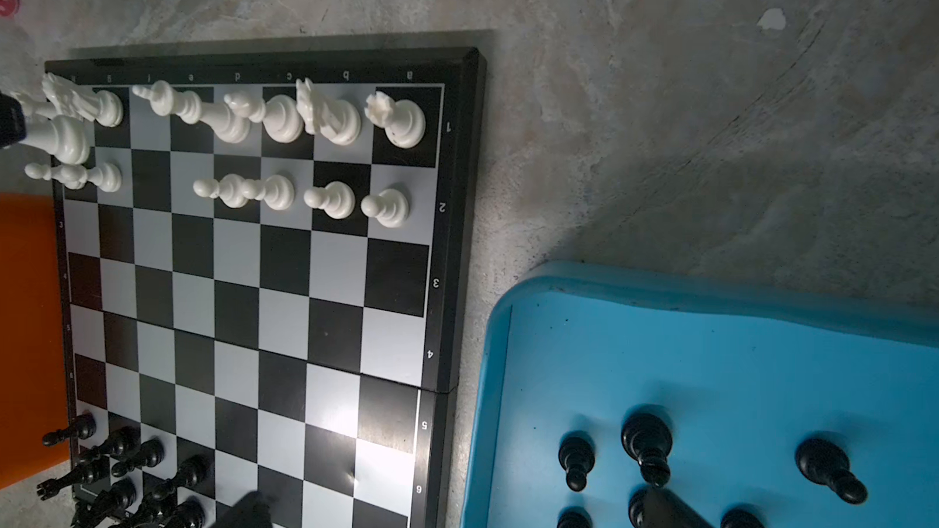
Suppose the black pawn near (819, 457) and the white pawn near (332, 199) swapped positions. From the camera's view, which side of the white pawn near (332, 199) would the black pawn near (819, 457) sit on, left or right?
left
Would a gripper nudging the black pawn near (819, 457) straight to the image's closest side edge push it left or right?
right
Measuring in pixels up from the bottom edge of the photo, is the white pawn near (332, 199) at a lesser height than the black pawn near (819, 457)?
no
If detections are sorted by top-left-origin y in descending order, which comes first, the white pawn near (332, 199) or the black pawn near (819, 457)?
the black pawn
